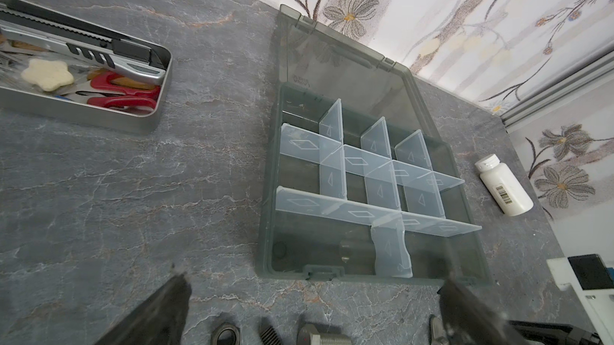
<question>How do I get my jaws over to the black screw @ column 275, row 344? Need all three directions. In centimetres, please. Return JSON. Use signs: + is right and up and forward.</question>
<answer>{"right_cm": -3.0, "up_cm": -14.2, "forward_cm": 5.2}</answer>
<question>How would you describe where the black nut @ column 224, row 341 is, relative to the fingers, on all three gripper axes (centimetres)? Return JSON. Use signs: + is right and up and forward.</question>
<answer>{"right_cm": -6.9, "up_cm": -13.2, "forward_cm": 4.9}</answer>
